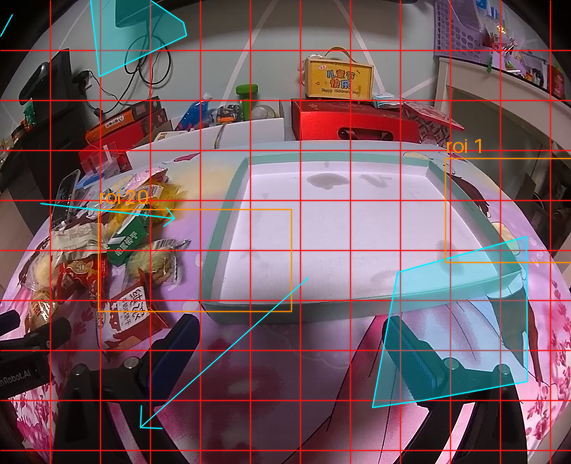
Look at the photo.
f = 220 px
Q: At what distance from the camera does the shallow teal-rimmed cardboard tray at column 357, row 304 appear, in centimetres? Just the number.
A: 13.6
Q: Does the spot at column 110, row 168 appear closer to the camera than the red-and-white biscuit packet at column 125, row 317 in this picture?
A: no
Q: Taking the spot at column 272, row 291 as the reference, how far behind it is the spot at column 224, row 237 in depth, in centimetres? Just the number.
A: 2.7
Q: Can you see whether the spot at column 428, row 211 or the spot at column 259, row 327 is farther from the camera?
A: spot at column 428, row 211
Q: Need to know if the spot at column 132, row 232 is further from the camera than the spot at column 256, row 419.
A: yes
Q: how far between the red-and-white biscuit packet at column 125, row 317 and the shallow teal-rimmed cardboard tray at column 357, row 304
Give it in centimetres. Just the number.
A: 17.4
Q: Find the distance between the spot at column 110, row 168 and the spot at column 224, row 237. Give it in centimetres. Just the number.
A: 59.4
